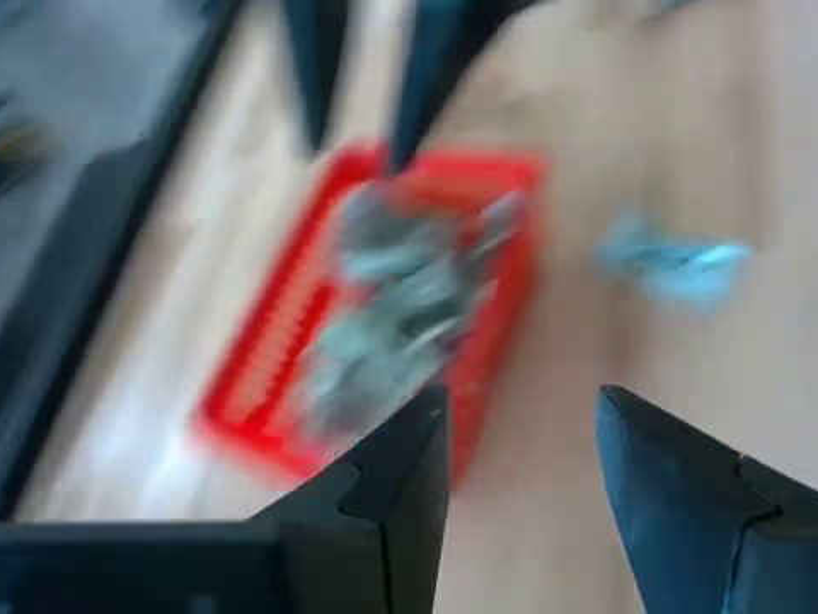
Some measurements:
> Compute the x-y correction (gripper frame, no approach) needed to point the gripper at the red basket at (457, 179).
Left by 1.9 centimeters, up by 2.6 centimeters
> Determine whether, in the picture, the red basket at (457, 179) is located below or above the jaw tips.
Above
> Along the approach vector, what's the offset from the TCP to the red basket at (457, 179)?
15.6 centimeters
